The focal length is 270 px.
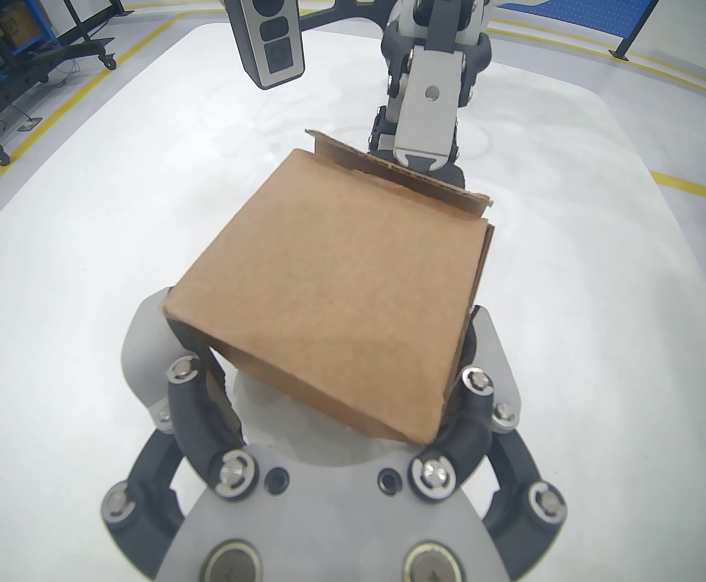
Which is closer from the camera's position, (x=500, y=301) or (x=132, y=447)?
(x=132, y=447)

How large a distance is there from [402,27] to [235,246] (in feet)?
0.392

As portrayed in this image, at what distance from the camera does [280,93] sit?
0.272 meters

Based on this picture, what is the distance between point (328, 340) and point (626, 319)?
0.228 m

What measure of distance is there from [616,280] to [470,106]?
0.764 feet

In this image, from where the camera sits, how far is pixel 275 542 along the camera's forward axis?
0.047 metres

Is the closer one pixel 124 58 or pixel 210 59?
pixel 210 59

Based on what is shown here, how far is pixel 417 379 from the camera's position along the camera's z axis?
0.074 m

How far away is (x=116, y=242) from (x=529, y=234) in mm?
308

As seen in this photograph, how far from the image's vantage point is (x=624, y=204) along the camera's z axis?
22.8cm

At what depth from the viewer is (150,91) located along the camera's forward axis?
269 mm

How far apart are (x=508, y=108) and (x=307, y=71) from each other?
0.236 m

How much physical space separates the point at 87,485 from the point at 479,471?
0.622 feet

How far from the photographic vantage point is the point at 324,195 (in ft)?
0.342

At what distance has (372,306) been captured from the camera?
83 mm

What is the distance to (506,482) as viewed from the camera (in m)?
0.069

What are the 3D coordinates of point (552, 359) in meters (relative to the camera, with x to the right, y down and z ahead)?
(0.132, 0.039, 0.156)

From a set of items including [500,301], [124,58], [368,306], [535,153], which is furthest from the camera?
[124,58]

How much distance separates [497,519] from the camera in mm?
62

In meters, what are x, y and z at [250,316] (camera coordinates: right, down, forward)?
(-0.026, 0.006, 0.079)

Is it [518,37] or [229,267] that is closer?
[229,267]

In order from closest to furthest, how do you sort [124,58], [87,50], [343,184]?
[343,184], [87,50], [124,58]

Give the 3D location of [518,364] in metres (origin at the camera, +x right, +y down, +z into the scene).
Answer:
(0.108, 0.041, 0.153)
